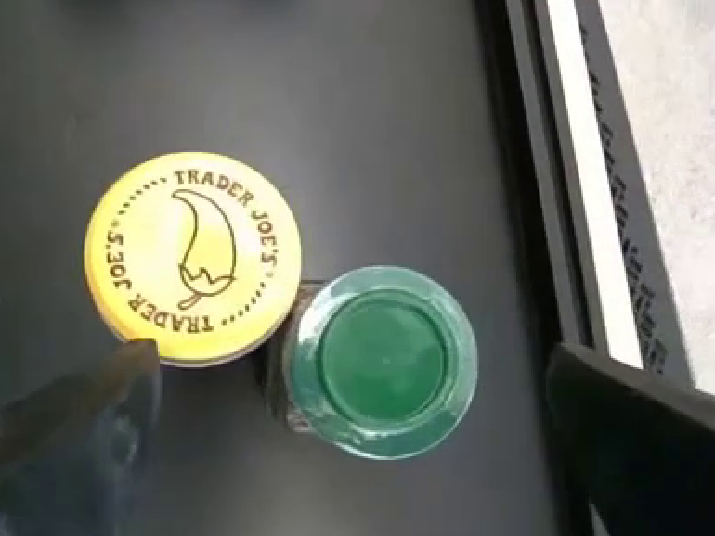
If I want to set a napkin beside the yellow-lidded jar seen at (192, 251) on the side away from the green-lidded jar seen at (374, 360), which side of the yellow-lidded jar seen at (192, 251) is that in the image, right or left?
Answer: Left.
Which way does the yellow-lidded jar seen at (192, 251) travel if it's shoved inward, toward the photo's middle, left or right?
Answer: Right.
